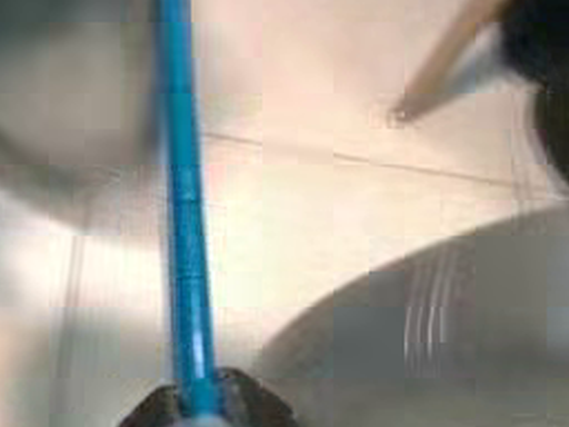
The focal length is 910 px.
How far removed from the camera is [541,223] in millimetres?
386

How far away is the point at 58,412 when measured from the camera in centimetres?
80.3

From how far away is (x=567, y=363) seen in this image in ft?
1.194

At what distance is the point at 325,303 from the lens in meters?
0.479

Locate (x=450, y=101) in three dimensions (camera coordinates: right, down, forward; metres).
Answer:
(0.201, -0.138, 1.188)

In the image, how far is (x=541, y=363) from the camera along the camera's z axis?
37.2 cm

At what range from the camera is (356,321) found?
0.448m

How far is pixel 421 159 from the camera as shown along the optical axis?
43.57 inches

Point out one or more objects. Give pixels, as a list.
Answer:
- blue hanger [174, 185]

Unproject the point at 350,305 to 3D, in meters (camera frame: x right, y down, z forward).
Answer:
(0.031, 0.047, 0.457)

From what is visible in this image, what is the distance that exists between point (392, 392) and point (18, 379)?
48.3 centimetres

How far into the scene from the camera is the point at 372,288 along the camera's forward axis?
449mm
